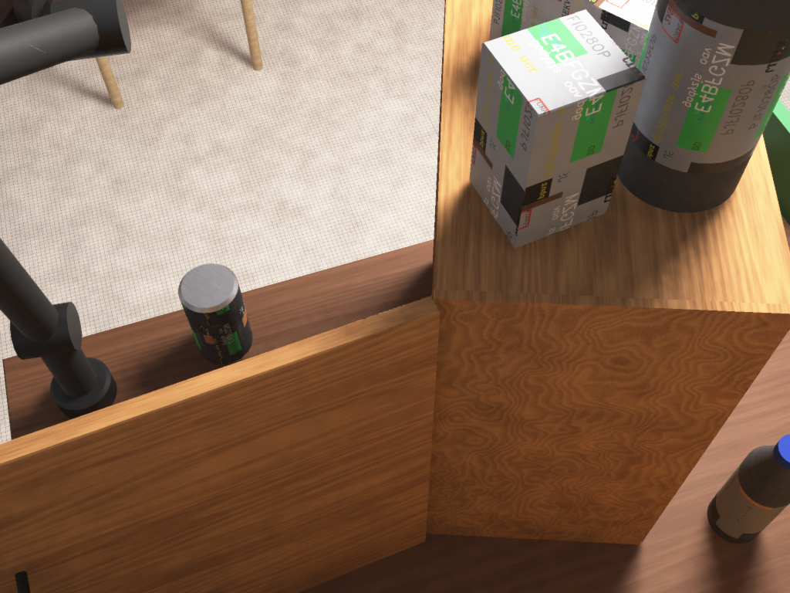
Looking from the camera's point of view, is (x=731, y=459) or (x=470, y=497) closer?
(x=470, y=497)

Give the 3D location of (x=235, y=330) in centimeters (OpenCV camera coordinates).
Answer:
(-18.1, 3.9, 101.7)

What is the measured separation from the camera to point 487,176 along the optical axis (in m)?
0.592

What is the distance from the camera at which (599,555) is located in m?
0.936

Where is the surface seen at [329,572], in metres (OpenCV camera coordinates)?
(-0.066, 0.278, 0.902)

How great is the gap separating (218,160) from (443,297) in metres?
1.756

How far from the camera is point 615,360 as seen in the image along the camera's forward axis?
0.623 meters

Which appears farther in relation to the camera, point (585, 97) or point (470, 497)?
point (470, 497)

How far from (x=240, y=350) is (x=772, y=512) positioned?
596mm

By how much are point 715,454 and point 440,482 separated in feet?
1.171

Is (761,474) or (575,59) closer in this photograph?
(575,59)

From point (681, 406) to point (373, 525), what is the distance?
0.317 m

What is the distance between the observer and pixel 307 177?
7.204ft

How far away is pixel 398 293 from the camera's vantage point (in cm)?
112.0

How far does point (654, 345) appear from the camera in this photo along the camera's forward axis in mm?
604

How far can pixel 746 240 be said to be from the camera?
0.595 meters

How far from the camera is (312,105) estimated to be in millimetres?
2333
